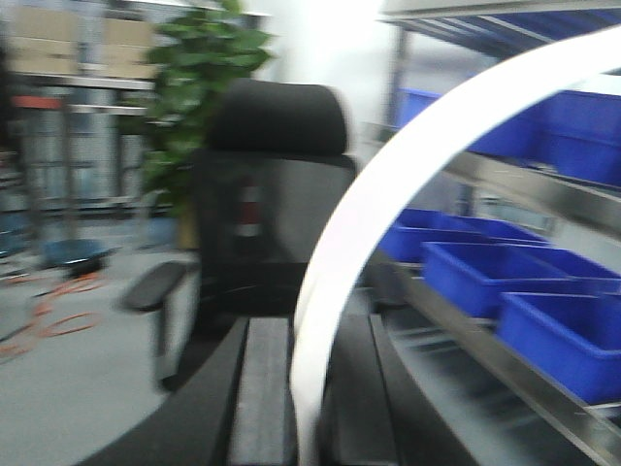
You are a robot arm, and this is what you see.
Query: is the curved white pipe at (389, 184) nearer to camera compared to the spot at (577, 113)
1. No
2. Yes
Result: 2. Yes
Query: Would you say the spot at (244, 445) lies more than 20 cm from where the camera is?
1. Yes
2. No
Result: 2. No
